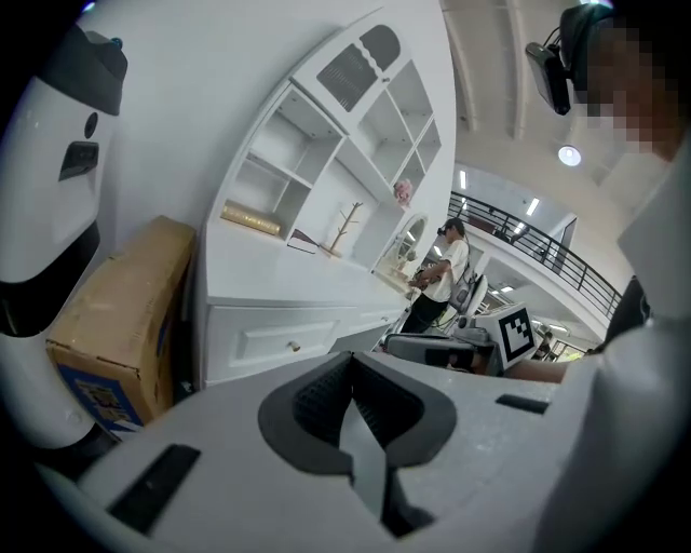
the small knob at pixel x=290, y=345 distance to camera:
37.6 centimetres.
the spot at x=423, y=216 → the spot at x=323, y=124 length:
166.8 centimetres.
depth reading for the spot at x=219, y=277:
23.3 centimetres.
